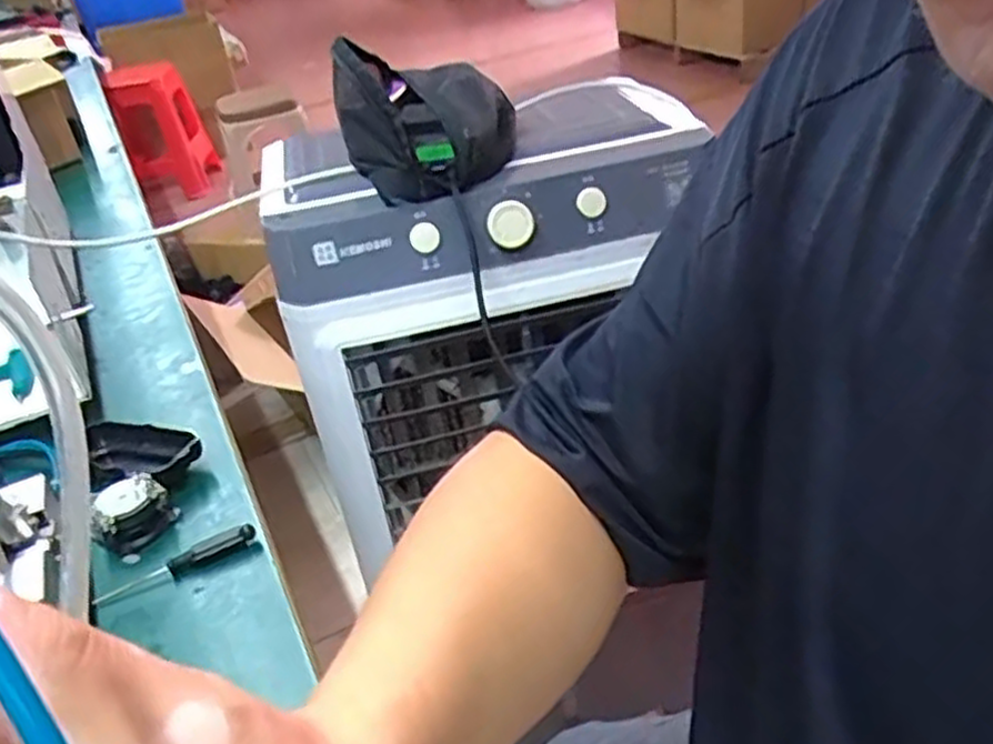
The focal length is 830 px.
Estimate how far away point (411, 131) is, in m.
0.719
